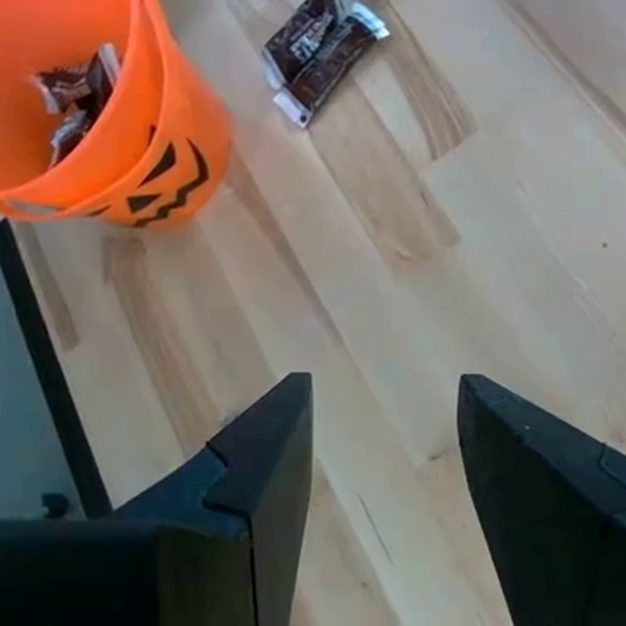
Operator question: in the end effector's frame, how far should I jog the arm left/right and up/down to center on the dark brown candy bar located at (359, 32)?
left 0.4 cm, up 9.3 cm
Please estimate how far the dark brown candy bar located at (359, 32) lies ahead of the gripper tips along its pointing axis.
28.1 cm
